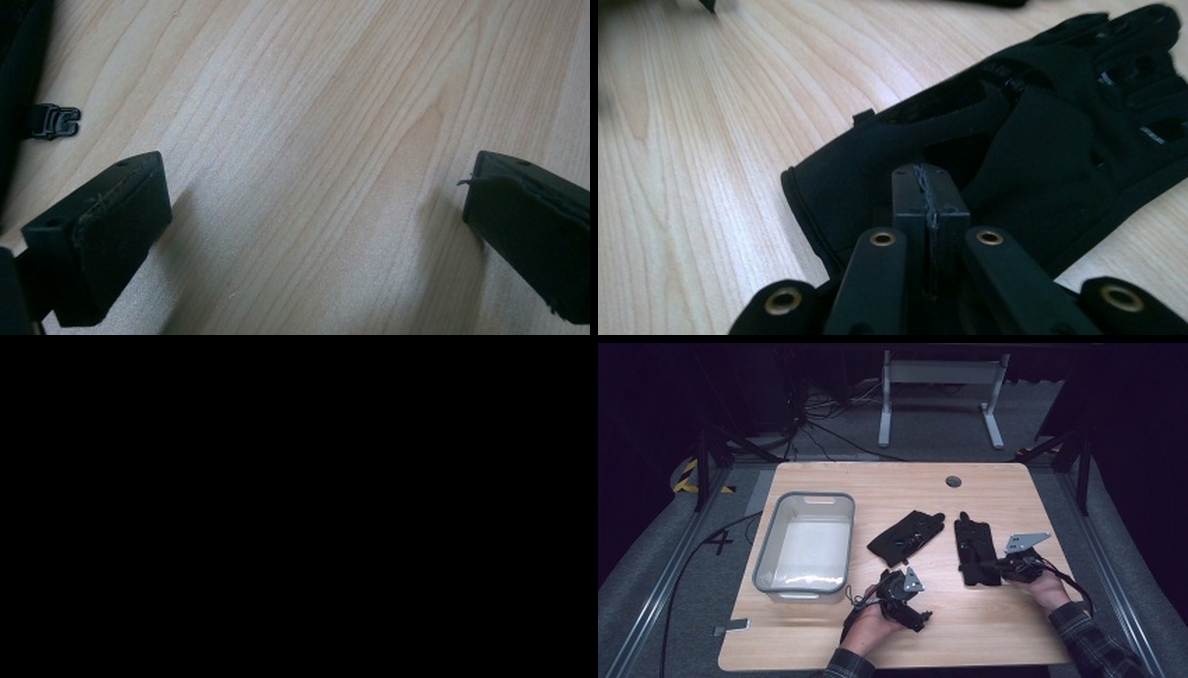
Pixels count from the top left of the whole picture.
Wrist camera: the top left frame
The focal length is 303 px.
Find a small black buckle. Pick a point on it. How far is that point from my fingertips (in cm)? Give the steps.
Where the fingertips would meet: pixel (322, 172), depth: about 11.2 cm
Small black buckle: pixel (53, 120), depth: about 10.6 cm
Ahead = object depth - fingertip depth = 10.6 - 11.2 = -0.6 cm
Right of the fingertips: about -9.5 cm
Down from the fingertips: about -1.9 cm
Distance = sqrt(ahead^2 + right^2 + down^2) = sqrt((-0.6)^2 + (-9.5)^2 + (-1.9)^2) = 9.7 cm
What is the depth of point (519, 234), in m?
0.069
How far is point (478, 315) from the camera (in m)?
0.085
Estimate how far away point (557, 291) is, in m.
0.061
